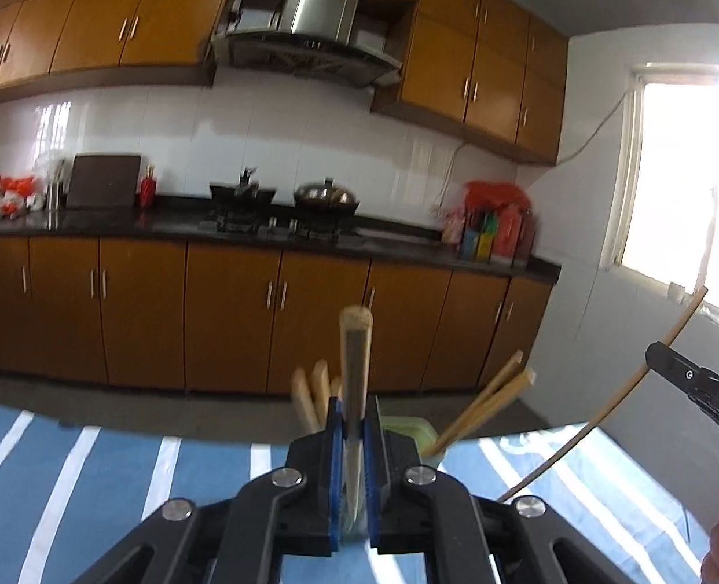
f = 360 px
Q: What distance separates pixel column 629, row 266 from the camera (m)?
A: Its depth is about 1.488 m.
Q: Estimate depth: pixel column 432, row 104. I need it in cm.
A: The depth is 153.5 cm.
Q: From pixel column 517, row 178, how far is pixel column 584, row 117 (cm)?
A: Somewhere around 68.1 cm.
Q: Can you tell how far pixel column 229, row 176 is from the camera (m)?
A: 1.690 m.
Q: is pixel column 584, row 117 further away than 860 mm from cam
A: yep
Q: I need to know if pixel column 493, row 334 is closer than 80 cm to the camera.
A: nope
